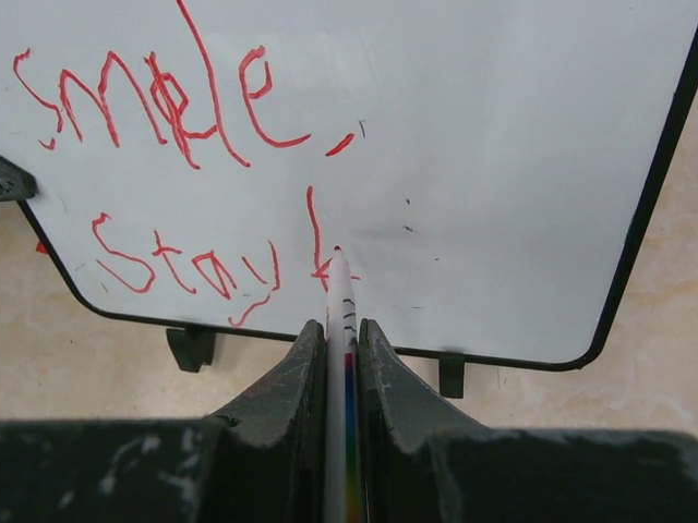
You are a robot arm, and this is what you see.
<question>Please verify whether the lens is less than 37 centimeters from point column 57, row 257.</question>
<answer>Yes</answer>
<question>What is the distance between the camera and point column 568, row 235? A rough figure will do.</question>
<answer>Around 19 centimeters.</answer>
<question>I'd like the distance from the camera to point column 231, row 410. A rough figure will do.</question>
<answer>It's roughly 8 centimeters from the lens.</answer>
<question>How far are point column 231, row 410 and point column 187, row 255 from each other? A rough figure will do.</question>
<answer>roughly 19 centimeters</answer>
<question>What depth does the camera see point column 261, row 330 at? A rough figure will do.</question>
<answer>The camera is 27 centimeters from point column 261, row 330.</answer>
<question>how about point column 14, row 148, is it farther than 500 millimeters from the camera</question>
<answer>No</answer>
